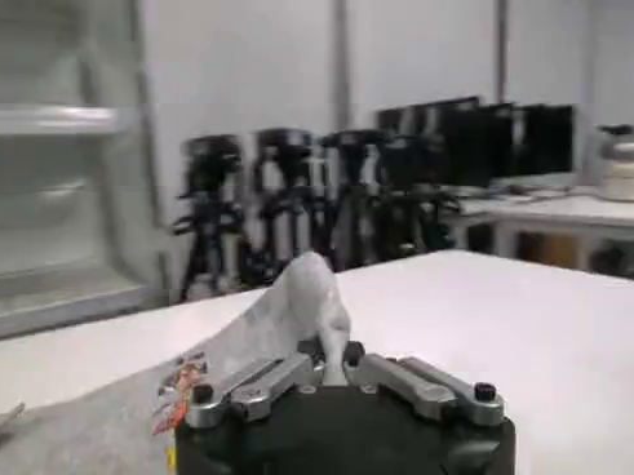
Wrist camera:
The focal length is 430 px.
Prompt: I'd like the distance from the camera to the point at (154, 56). Answer in m. Round it.
Response: 1.45

Prompt: I'd like the distance from the camera to the point at (443, 318). Answer in m. Round it.
Response: 0.50

Prompt: I'd like the distance from the camera to the point at (588, 399). Answer in m. Round it.
Response: 0.32

Prompt: I'd like the distance from the camera to the point at (496, 70). Answer in m. Round it.
Response: 2.64

